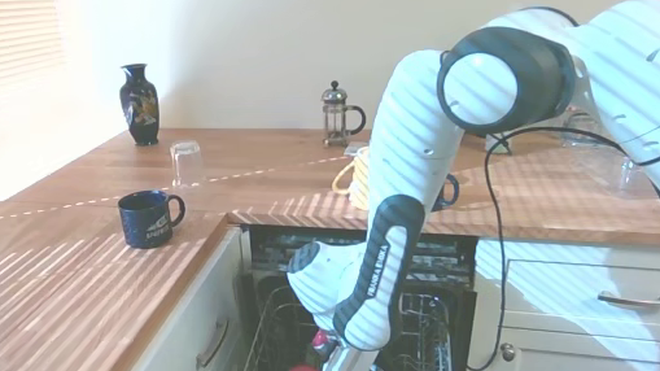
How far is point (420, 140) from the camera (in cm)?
63.1
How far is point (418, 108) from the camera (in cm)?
61.6
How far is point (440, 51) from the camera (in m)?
0.617
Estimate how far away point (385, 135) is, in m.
0.660
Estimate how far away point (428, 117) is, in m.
0.615
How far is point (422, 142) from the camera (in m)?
0.631
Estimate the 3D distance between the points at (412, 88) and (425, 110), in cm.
3.0
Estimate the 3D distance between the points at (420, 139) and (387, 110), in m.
0.058
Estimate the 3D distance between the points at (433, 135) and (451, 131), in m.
0.023
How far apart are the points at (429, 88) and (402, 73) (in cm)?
4.3
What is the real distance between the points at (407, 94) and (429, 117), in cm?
3.8
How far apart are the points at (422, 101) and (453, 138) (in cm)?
6.5
